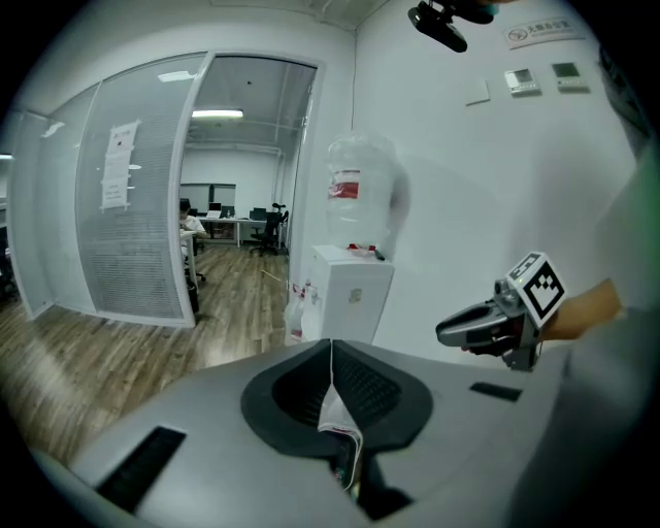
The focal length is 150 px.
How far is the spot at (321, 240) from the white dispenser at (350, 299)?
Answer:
Around 529 millimeters, point to point.
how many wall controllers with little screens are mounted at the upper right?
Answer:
two
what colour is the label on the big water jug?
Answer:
red and white
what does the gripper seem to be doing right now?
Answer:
holding a thin, paper-like item
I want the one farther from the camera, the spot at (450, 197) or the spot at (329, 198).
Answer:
The spot at (329, 198) lies farther out.
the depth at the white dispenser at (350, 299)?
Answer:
Close to 579 millimeters.
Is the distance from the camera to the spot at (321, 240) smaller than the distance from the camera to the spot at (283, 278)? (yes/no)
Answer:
yes
